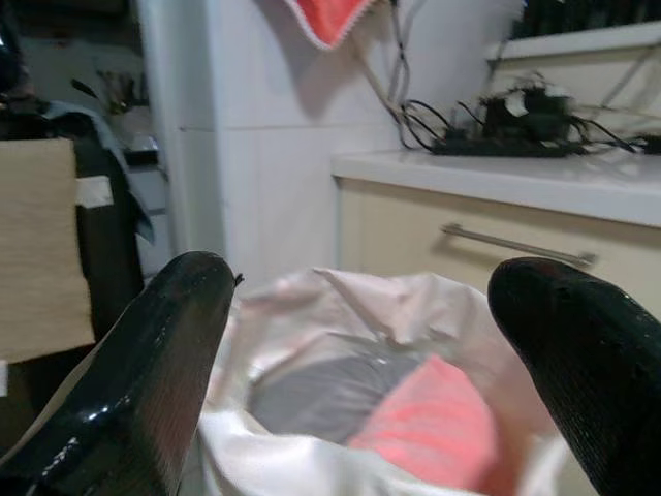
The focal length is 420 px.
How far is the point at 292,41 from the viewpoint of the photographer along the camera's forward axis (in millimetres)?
623

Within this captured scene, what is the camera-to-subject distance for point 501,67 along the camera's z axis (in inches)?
38.23

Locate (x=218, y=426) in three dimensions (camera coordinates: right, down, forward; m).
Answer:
(-0.086, 0.143, 0.322)

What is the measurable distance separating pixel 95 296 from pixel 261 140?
37.2cm

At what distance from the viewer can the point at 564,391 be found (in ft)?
0.252

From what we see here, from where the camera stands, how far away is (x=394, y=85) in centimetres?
79.7

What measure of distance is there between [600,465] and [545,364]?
0.018 m

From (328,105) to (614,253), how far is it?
1.539 feet

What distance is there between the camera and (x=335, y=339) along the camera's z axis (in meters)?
0.607

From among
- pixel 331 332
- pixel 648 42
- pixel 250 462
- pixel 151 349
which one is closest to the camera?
pixel 151 349

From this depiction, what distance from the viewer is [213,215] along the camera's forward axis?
0.650 metres

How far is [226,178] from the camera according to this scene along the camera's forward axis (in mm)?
611

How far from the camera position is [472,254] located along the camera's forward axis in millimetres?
586

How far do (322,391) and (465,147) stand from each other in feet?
1.652

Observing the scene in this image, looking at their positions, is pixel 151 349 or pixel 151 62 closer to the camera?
pixel 151 349

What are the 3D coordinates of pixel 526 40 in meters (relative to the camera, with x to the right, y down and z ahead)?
(0.430, -0.438, 0.905)

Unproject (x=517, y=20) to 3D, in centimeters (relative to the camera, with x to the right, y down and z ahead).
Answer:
(45.0, -52.7, 98.8)

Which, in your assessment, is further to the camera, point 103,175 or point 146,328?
point 103,175

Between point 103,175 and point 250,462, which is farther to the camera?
point 103,175

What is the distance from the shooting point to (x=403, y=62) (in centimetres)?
79.3

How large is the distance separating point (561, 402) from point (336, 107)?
691mm

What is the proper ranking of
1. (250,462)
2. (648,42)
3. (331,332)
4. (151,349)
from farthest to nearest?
(648,42) → (331,332) → (250,462) → (151,349)
